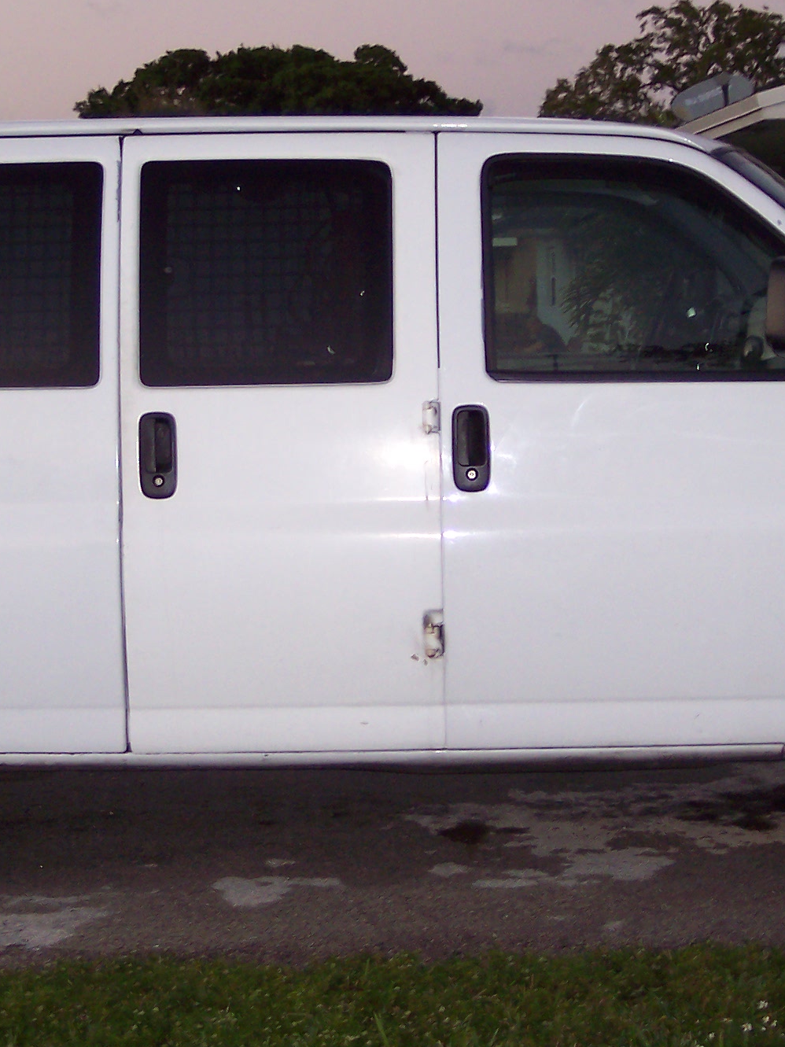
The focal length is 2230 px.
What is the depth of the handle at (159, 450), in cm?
561.2
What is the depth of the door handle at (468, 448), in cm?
557.6
